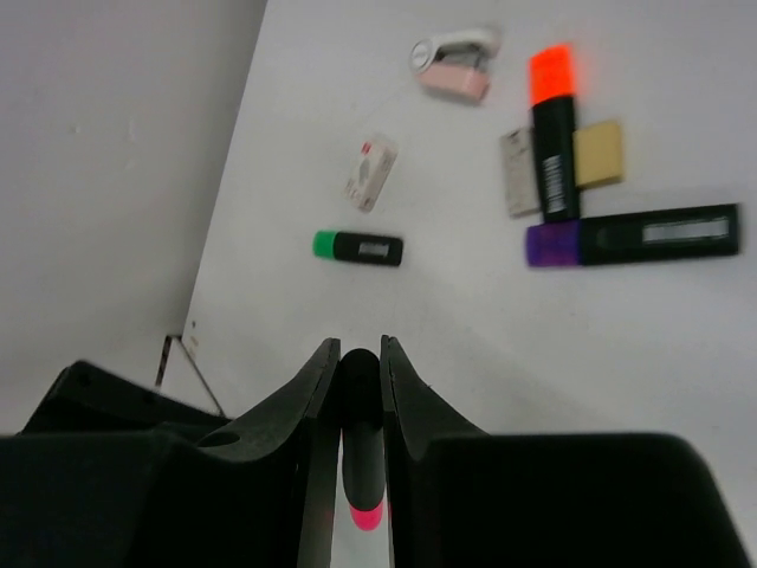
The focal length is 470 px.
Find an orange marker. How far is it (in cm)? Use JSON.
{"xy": [552, 89], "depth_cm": 27.2}
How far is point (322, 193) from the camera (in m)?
0.464
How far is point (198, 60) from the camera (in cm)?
61.7
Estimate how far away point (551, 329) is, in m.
0.280
